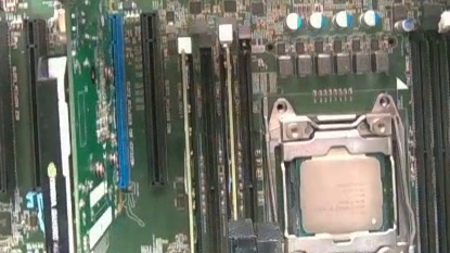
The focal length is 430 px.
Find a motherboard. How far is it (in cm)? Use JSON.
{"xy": [127, 96], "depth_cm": 23.0}
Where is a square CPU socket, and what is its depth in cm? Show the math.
Pixel: (342, 189)
Edges: (299, 191), (383, 191)
Apparent size = 383 - 299 = 84 px
Actual size ≈ 4.4 cm
Distance = focal length · actual size / apparent size = 430 · 4.4 / 84 = 22.5 cm
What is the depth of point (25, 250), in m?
0.229
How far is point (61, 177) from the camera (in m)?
0.161
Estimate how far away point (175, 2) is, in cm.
23.1
